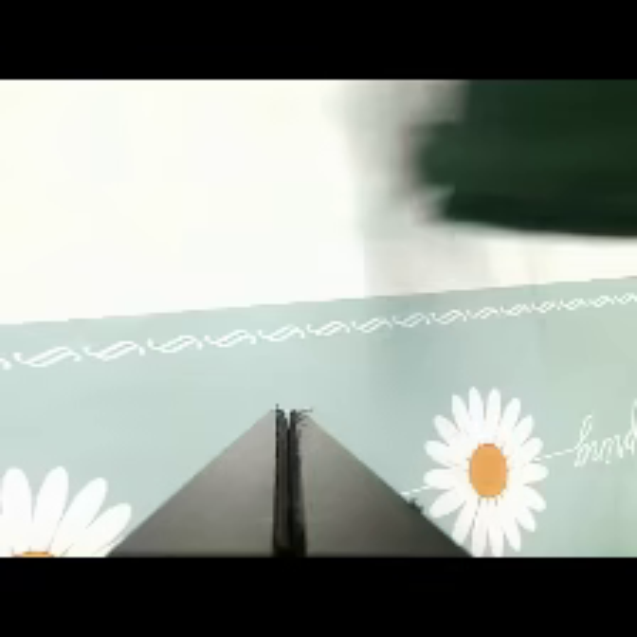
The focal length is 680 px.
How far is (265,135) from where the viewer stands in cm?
42.9

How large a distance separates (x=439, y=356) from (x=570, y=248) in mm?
173

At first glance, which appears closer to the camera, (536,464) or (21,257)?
(21,257)

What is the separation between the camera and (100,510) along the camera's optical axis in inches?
13.72

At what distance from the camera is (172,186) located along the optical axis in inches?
15.48

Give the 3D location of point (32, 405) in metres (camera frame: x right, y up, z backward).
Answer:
(-0.131, -0.038, -0.340)

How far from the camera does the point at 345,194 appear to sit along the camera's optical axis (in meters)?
0.454

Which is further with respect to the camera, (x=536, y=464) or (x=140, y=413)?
(x=536, y=464)

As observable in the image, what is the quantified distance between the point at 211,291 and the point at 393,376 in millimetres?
137

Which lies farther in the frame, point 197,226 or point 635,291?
point 635,291

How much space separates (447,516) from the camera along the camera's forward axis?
457 mm

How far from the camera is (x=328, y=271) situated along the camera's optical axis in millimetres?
438

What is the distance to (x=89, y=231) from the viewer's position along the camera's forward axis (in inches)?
14.41

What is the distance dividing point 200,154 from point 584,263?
340 millimetres

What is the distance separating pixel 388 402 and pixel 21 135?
0.268m

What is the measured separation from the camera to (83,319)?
1.175 feet

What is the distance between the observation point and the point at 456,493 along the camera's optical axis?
18.25 inches

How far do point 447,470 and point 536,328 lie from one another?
5.57 inches

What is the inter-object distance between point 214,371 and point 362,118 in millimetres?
208

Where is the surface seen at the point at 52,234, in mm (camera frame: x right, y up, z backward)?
(-127, 50, -356)

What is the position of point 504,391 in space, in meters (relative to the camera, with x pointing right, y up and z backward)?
(0.152, -0.045, -0.500)
